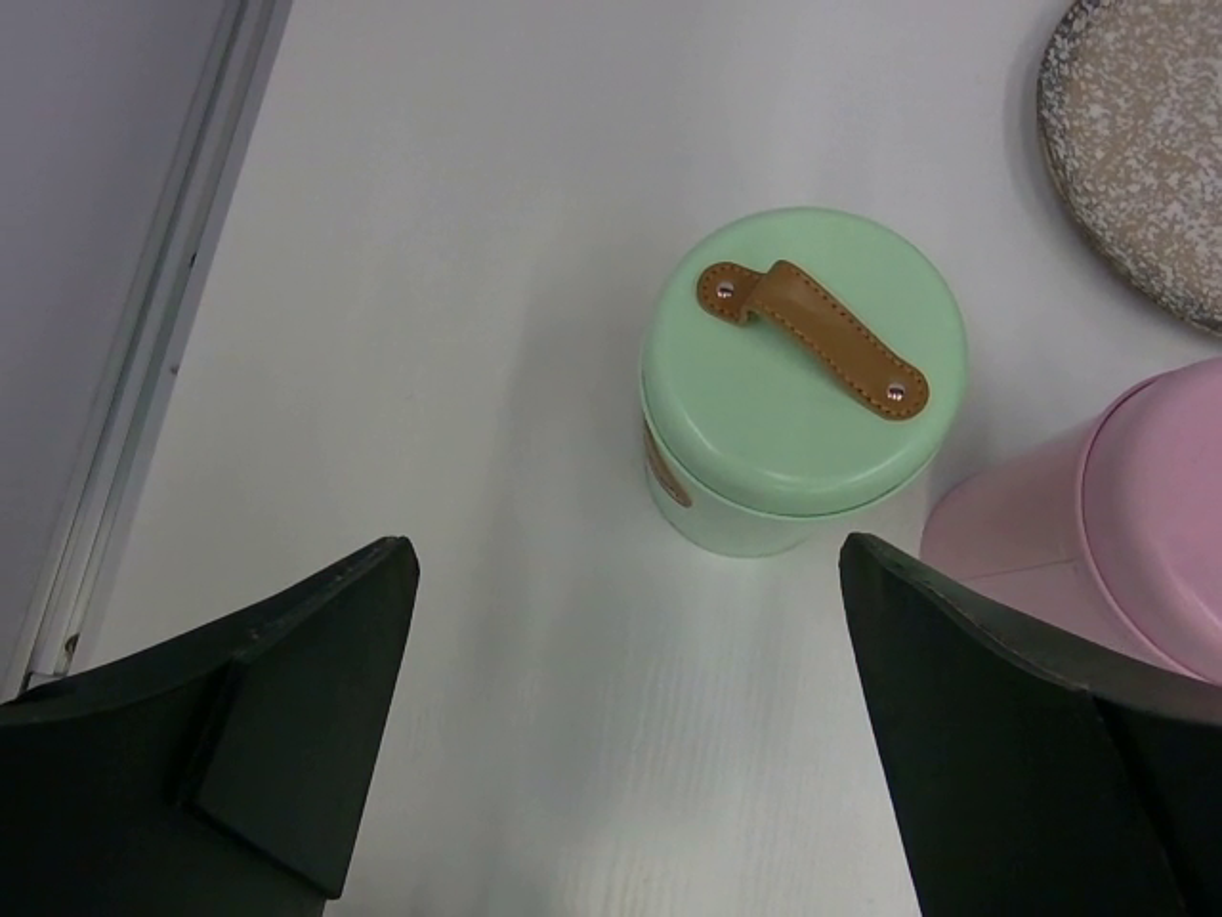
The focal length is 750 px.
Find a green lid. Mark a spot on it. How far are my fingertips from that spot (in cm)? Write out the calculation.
Where the fingertips would meet: at (625, 556), depth ≈ 14.9 cm
Green lid: at (753, 415), depth ≈ 23.6 cm
Forward = object depth - fingertip depth = 23.6 - 14.9 = 8.7 cm
Right of the fingertips ≈ 4.1 cm
Down from the fingertips ≈ -3.3 cm
Straight-line distance = √(forward² + right² + down²) = √(8.7² + 4.1² + (-3.3)²) = 10.2 cm
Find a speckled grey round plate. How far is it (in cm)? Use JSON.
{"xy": [1131, 75], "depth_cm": 43.3}
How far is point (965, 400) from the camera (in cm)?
39.9
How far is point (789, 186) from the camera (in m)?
0.432
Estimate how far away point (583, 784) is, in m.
0.363
